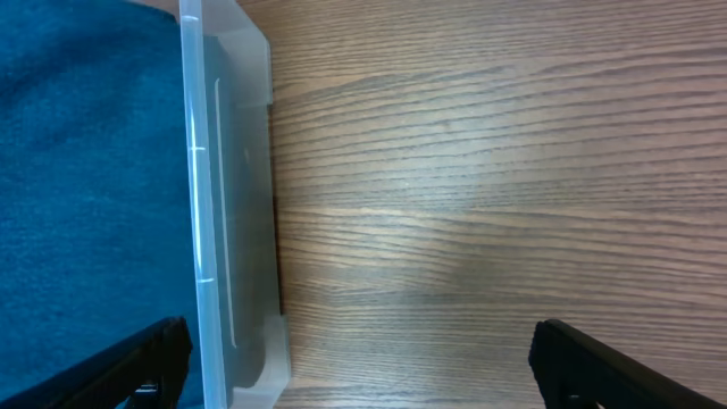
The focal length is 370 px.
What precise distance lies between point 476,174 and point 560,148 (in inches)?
2.71

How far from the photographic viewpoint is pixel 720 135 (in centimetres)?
27.2

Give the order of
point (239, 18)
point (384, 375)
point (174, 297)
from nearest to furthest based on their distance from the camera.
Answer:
point (174, 297)
point (239, 18)
point (384, 375)

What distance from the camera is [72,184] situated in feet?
0.854

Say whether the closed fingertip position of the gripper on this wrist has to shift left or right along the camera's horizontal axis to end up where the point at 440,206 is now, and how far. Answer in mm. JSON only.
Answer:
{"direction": "right", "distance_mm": 70}

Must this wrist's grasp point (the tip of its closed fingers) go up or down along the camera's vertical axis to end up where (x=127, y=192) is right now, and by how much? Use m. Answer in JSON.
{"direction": "up", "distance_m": 0.042}

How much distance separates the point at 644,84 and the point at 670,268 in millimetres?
144

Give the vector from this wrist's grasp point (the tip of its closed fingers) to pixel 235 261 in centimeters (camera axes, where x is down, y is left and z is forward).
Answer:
(0.7, 8.8, 16.7)

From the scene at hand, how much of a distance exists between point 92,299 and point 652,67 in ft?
1.457

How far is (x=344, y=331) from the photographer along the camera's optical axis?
1.126 ft

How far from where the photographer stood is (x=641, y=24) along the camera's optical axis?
0.931 feet

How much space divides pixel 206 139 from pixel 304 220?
0.143 metres

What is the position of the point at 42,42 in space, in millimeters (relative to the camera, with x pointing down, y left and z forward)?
(-117, 232, 267)

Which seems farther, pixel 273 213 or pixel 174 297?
pixel 273 213

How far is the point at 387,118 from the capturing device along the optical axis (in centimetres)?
33.3

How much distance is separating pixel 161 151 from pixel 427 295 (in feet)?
0.795

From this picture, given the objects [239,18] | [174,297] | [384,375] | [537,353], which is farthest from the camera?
[384,375]

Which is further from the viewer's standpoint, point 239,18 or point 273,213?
point 273,213

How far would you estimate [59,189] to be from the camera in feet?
0.859

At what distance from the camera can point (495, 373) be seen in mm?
311

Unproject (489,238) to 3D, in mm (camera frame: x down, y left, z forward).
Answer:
(30, -109, 312)

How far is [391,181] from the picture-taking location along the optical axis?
0.332m

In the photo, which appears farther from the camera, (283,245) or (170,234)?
(283,245)

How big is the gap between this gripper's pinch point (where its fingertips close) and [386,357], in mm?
262

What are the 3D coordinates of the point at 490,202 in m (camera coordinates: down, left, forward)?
(0.000, -0.110, 0.312)

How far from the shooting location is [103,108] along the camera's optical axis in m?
0.264
